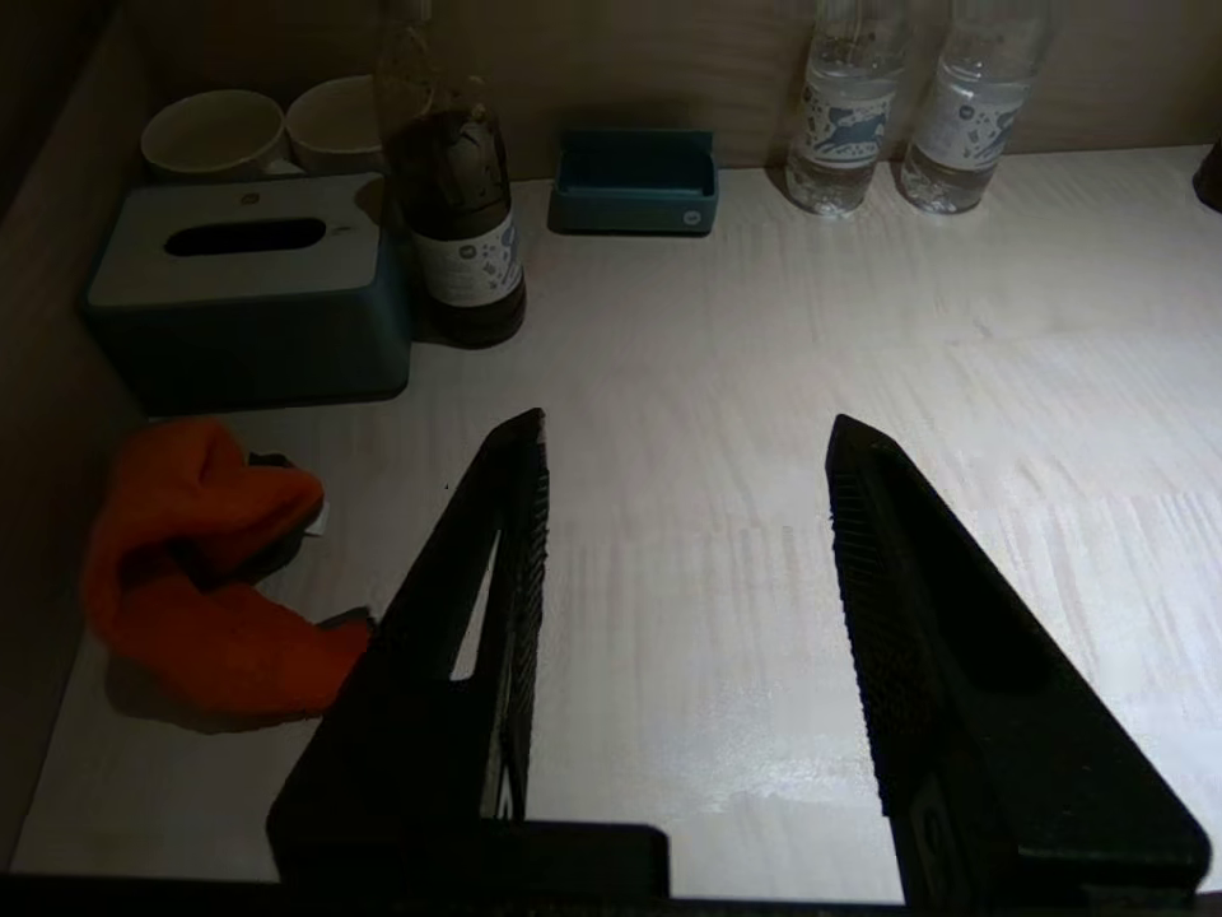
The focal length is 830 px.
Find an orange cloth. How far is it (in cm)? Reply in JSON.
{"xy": [246, 660], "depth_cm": 38.5}
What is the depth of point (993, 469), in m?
0.487
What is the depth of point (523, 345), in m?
0.546
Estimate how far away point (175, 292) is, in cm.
44.2
